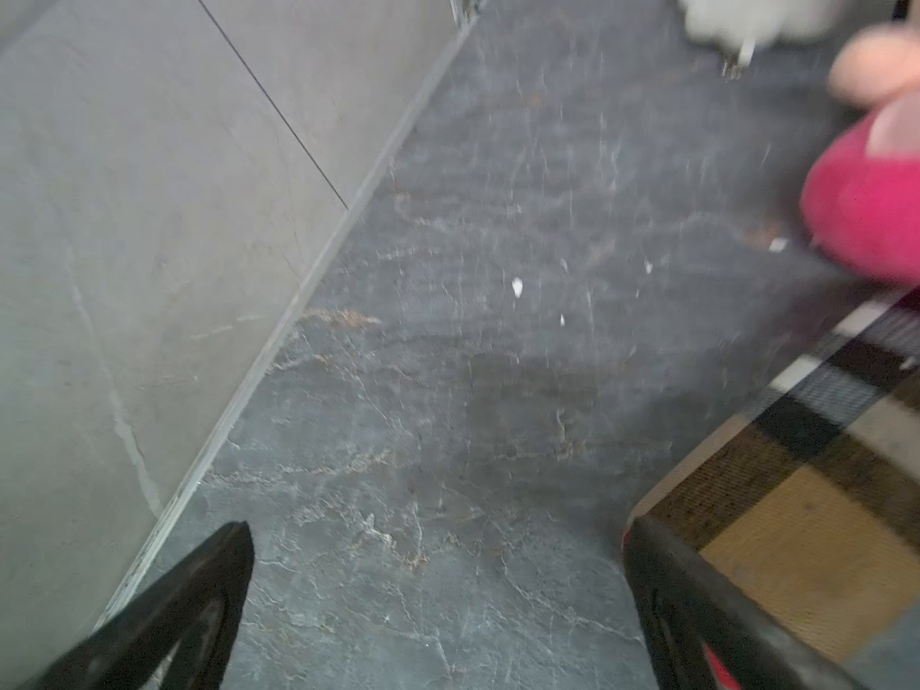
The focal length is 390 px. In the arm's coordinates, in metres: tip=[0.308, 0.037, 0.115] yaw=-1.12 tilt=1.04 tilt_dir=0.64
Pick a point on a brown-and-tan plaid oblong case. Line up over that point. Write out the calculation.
Brown-and-tan plaid oblong case: at (828, 499)
Going straight down, the gripper lands at: (506, 561)
Error right in the image ≈ 0.111 m
Error up in the image ≈ 0.014 m
Image right, in the arm's axes = (cos(yaw), sin(yaw)) = (cos(-1.12), sin(-1.12)) = (0.436, -0.900)
Image up, in the arm's axes = (-sin(yaw), cos(yaw)) = (0.900, 0.436)
Move = error right · image right + error up · image up = 0.111 · (0.436, -0.900) + 0.014 · (0.900, 0.436) = (0.061, -0.094) m
Goal = tip + move = (0.308, 0.037) + (0.061, -0.094) = (0.369, -0.057) m
Length of the move = √(0.061² + (-0.094)²) = 0.112 m
Already lined up (within 0.02 m)? 0.112 ≥ 0.02, so no
